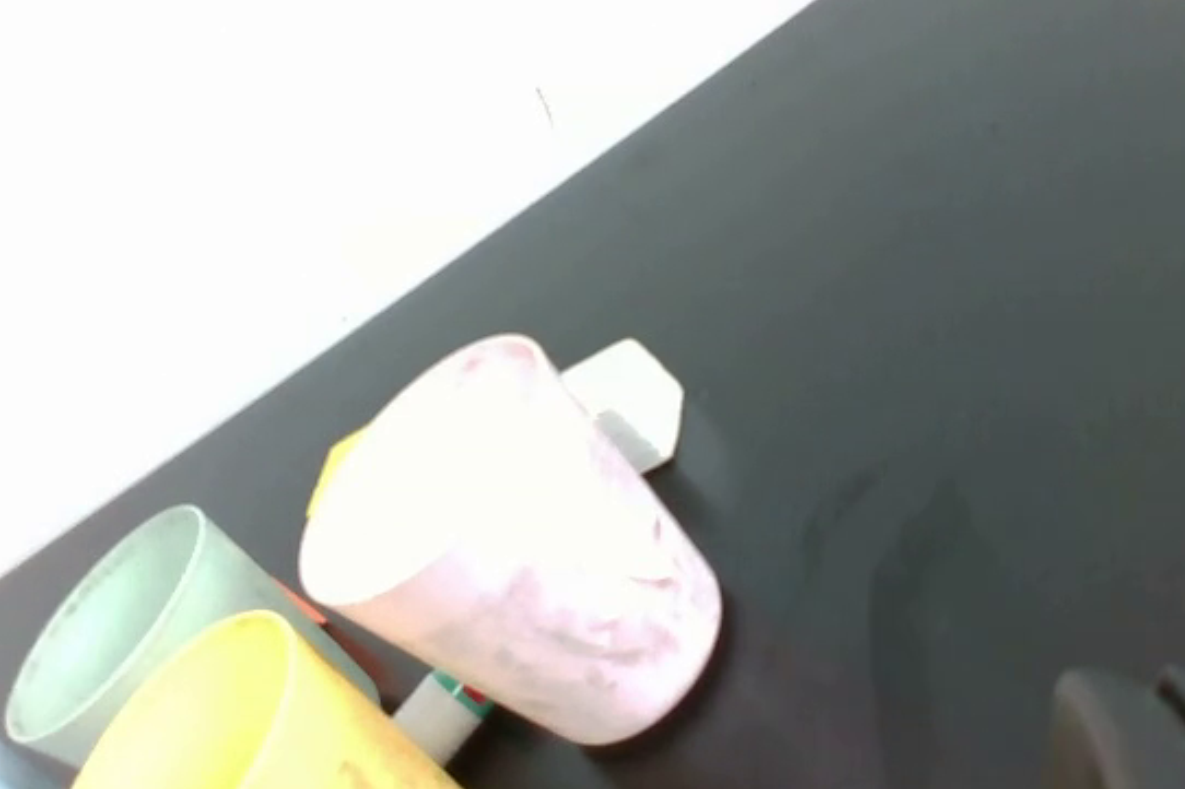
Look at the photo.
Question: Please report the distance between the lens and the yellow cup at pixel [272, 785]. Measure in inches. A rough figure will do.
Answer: 9

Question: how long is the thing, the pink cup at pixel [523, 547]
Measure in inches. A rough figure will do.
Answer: 4

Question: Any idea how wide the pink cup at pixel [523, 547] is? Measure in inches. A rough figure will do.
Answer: 2

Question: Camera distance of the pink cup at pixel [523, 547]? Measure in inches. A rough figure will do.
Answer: 10

